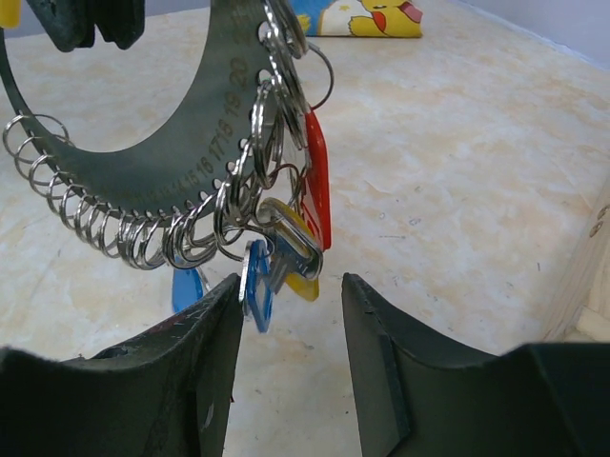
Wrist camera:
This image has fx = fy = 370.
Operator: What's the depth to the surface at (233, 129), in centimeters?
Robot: It's 8.3 centimeters away.
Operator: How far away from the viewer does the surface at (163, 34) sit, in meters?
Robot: 0.500 meters, roughly.
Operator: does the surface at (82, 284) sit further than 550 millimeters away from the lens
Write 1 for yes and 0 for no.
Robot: 0
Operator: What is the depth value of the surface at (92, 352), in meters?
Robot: It's roughly 0.211 meters from the lens.
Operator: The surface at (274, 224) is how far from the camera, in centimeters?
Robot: I'd say 10.0 centimeters.
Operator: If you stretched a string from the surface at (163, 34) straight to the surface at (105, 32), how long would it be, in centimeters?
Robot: It's about 48.4 centimeters.
